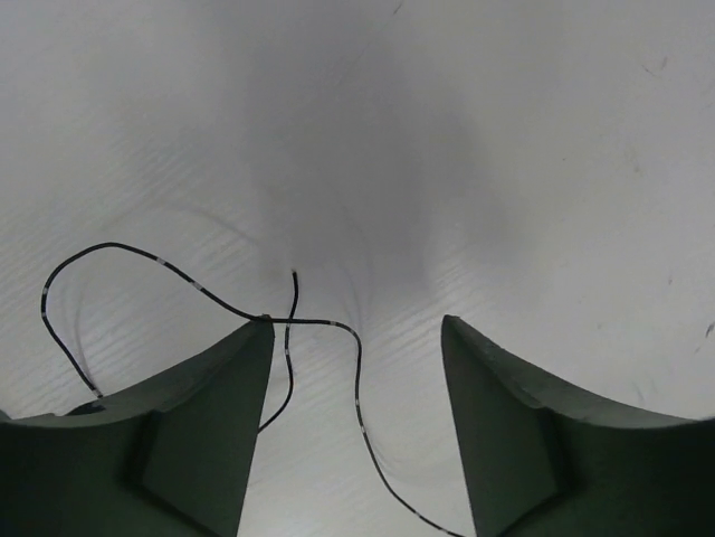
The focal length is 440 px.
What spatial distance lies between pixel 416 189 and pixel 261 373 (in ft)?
0.284

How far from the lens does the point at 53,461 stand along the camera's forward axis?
0.049 metres

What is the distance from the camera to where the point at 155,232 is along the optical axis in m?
0.168

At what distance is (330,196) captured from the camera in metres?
0.164

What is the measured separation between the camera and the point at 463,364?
12.1 centimetres

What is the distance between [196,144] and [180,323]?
72 mm

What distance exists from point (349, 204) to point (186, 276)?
0.231 feet

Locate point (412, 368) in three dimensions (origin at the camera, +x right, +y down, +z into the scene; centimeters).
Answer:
(3.1, 3.8, 18.9)

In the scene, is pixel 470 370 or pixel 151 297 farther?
pixel 151 297

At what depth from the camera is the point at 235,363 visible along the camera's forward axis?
109 millimetres

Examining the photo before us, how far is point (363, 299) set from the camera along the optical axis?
178mm

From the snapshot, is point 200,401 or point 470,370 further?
point 470,370

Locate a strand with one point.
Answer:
(169, 265)

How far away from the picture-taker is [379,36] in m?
0.146

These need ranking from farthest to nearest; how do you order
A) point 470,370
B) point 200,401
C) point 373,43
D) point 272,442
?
point 272,442 → point 373,43 → point 470,370 → point 200,401

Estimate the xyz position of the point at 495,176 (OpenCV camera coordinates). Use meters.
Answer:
(0.058, -0.040, 0.163)

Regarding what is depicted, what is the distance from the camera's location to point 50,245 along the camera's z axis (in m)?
0.171

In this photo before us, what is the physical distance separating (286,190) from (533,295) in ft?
0.360
